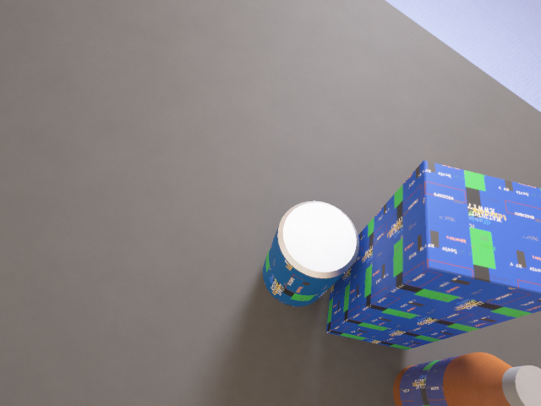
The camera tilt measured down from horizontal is 60 deg.
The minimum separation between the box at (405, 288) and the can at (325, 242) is 0.5cm.
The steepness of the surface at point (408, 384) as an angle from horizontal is 90 deg.
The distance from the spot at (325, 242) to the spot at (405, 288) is 9.2cm.
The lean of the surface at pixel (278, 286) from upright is 0 deg.
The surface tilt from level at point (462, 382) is 63 deg.
